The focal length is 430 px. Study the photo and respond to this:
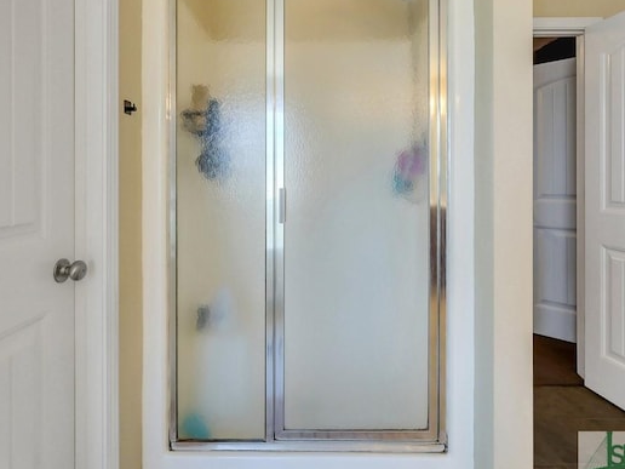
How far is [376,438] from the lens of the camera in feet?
5.25

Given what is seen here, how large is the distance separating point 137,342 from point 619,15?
2.58m

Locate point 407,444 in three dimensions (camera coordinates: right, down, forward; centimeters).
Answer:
(35, 77, 159)

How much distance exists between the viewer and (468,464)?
5.08ft

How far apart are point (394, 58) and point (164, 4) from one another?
2.80 ft

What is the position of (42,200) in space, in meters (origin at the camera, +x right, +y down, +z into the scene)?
(-0.68, -0.09, 1.08)

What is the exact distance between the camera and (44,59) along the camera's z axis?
1.06 m

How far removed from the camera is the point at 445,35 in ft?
5.02

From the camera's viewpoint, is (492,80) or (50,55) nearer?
(50,55)

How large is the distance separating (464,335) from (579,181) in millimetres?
1548

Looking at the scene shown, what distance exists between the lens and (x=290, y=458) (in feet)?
5.17

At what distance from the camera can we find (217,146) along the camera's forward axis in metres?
1.58

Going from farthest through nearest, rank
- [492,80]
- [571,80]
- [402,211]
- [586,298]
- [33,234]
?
1. [571,80]
2. [586,298]
3. [402,211]
4. [492,80]
5. [33,234]

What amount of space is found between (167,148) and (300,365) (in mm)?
944

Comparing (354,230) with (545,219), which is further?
(545,219)

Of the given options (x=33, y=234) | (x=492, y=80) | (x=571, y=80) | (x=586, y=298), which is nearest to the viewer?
(x=33, y=234)

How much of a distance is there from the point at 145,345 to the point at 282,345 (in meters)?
0.50

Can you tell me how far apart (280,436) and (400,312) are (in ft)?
2.12

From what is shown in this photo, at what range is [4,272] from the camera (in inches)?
36.5

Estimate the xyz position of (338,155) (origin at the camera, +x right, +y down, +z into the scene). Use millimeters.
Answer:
(97, -293, 1577)

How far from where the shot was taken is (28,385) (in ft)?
3.38

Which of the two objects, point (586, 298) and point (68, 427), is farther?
point (586, 298)

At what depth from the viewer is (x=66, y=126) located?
115 cm
